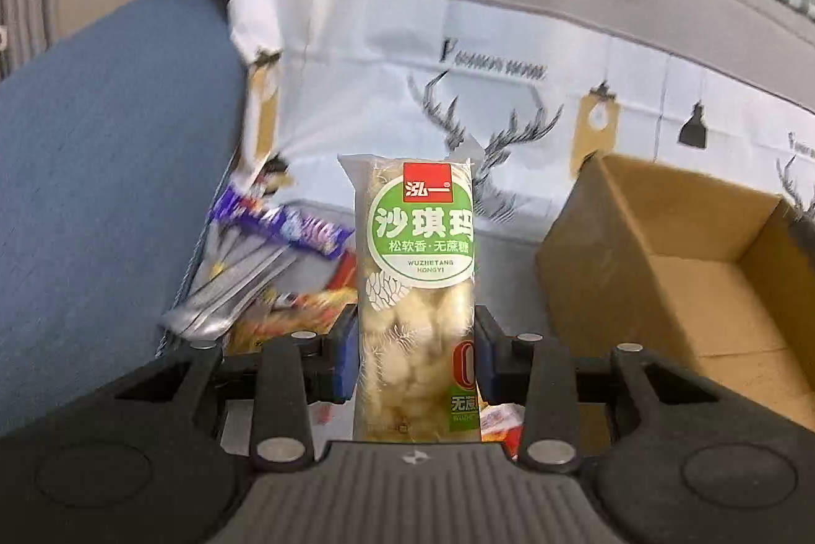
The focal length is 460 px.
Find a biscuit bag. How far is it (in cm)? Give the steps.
Position in the image: (416, 391)
Edge pixels: (358, 301), (473, 295)
Apparent size = √((473 − 358)² + (301 − 295)²) = 115 px
True size ≈ 3.5 cm
Depth = focal length × true size ÷ apparent size = 460 × 3.5 ÷ 115 = 14.0 cm
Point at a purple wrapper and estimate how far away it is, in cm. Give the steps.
Position in the image: (278, 223)
Edge pixels: (275, 240), (287, 205)
Apparent size = √((287 − 275)² + (240 − 205)²) = 37 px
True size ≈ 3.2 cm
Depth = focal length × true size ÷ apparent size = 460 × 3.2 ÷ 37 = 39.8 cm
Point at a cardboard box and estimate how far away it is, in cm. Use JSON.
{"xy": [687, 265], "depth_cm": 44.3}
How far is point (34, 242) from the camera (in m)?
0.15
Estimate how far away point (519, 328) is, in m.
0.37
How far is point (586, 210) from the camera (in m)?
0.36
